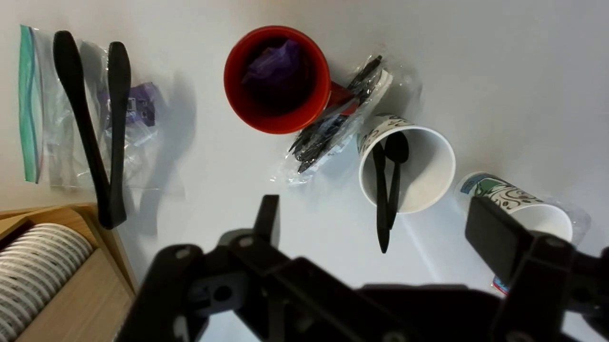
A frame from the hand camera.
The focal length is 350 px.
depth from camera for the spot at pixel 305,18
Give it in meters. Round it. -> Roughly 0.37 m from the viewpoint.
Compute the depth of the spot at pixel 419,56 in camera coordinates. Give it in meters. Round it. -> Approximately 0.39 m.
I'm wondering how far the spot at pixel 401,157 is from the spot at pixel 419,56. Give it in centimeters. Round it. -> They're about 11 cm apart.
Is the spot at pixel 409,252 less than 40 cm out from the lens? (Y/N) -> N
